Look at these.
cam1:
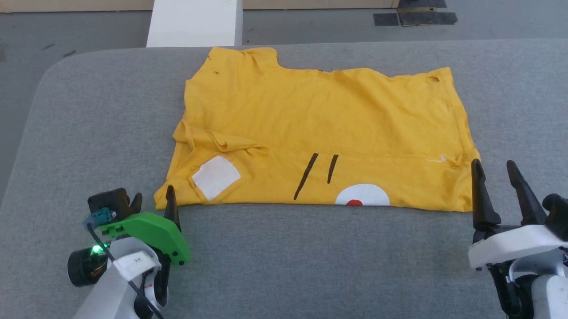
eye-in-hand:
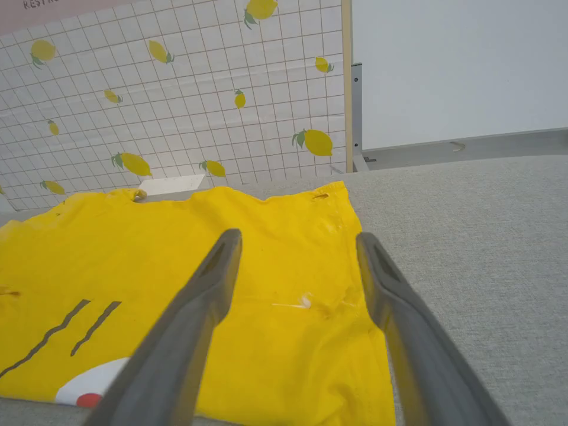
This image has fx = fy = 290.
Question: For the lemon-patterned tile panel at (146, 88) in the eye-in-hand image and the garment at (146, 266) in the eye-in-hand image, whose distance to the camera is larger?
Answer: the lemon-patterned tile panel

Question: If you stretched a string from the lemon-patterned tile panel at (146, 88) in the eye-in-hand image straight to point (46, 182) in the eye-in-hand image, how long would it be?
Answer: 21.8 inches

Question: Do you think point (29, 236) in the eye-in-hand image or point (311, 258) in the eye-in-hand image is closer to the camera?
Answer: point (311, 258) in the eye-in-hand image

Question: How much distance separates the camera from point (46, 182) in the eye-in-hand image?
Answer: 40.0 inches

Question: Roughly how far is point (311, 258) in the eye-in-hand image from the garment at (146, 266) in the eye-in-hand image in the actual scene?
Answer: 6.3 inches

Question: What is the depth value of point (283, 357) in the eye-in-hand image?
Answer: 7.5 inches

